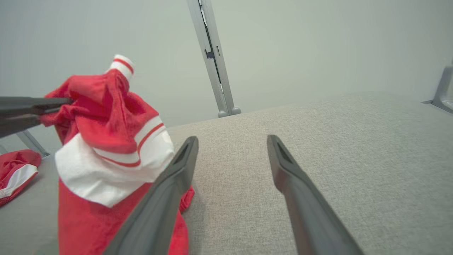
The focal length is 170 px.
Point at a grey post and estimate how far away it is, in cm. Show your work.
Pixel: (212, 60)
Endpoints: (204, 59), (222, 54)
Size in pixels = sqrt((222 - 204)^2 + (59 - 54)^2) = 19 px
Actual size: about 7.6 cm
Depth = focal length * actual size / size in pixels = 170 * 7.6 / 19 = 68.0 cm
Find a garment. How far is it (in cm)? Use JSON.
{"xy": [105, 141], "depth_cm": 13.2}
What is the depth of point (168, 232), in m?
0.067
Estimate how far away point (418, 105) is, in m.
0.316
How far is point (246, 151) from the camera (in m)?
0.292
